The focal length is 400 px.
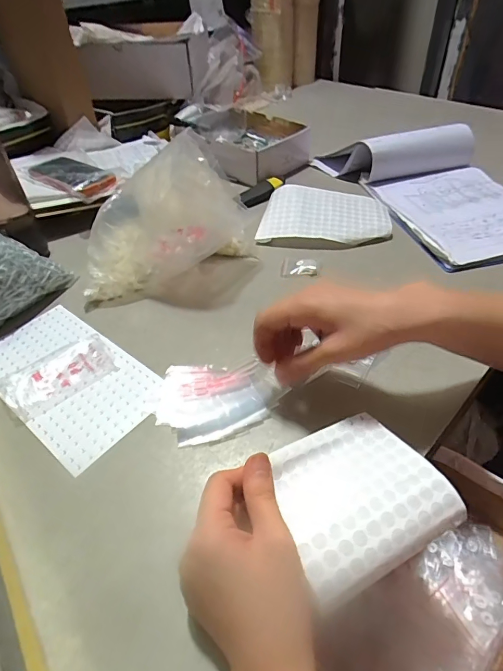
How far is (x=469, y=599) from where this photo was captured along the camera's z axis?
1.176ft

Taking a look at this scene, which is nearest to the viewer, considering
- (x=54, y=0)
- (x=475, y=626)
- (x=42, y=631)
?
(x=42, y=631)

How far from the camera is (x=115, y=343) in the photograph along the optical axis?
47.6 cm

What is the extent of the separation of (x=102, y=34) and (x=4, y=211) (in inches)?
18.54

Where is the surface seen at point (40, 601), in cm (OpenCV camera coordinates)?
(-15.2, 19.1, 28.8)

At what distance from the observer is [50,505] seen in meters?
0.337

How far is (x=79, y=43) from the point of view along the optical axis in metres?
0.780

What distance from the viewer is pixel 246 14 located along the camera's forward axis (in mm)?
1080

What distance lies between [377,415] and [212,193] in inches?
14.14

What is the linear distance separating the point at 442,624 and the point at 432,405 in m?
0.189

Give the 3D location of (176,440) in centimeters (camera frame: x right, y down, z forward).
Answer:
(-7.0, 9.9, 37.8)

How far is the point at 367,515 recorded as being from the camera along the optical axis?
0.923 ft

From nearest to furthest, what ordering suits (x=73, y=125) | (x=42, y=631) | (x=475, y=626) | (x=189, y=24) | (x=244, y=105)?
(x=42, y=631)
(x=475, y=626)
(x=73, y=125)
(x=189, y=24)
(x=244, y=105)

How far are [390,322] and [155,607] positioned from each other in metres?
0.271

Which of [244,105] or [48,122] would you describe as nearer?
[48,122]

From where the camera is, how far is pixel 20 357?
46.9 centimetres

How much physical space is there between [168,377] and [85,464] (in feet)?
0.374

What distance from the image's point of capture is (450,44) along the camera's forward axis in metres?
2.070

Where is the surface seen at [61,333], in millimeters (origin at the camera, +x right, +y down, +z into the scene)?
(-234, -2, 493)

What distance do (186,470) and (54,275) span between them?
1.109ft

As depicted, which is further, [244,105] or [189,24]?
[244,105]

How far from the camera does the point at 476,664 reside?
0.325 m

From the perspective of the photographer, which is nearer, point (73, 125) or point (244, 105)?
point (73, 125)
